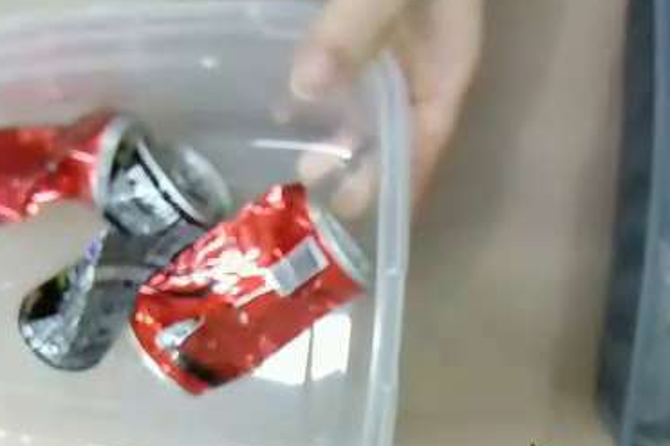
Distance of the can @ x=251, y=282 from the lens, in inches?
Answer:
Around 10.0in
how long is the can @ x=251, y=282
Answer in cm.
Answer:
Around 9.3cm
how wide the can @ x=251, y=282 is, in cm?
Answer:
Around 5.5cm
